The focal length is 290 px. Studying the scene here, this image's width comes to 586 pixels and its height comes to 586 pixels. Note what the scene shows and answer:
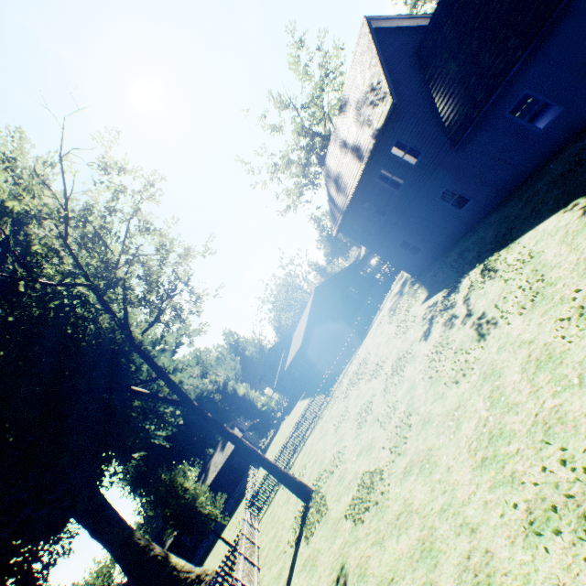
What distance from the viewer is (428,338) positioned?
12297mm

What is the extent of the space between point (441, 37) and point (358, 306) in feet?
79.9

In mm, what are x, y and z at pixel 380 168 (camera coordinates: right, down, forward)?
(5036, -7146, 16875)

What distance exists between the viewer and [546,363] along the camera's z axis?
5758mm

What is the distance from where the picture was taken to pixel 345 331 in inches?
1288

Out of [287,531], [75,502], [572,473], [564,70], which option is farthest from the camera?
[75,502]

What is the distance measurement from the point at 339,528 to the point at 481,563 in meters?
6.02

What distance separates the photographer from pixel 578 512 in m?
3.81

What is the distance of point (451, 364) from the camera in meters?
9.12

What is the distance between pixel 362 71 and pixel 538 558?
67.9 feet

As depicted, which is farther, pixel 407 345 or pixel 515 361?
pixel 407 345

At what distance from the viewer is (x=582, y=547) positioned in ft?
11.6

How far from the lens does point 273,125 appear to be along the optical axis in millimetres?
29281

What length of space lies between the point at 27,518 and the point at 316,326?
26.3 metres

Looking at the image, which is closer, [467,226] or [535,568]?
[535,568]

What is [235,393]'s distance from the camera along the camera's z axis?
52719 mm

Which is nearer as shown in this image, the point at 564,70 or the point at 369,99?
the point at 564,70

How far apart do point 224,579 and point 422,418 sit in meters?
16.4

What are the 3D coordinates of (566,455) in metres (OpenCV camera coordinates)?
(4.07, 2.42, 4.37)

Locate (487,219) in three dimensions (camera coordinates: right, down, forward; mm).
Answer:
(9753, -3695, 14688)

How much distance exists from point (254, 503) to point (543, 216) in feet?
78.5

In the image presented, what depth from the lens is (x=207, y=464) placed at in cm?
4388

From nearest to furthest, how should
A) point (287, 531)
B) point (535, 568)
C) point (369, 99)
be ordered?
point (535, 568)
point (287, 531)
point (369, 99)
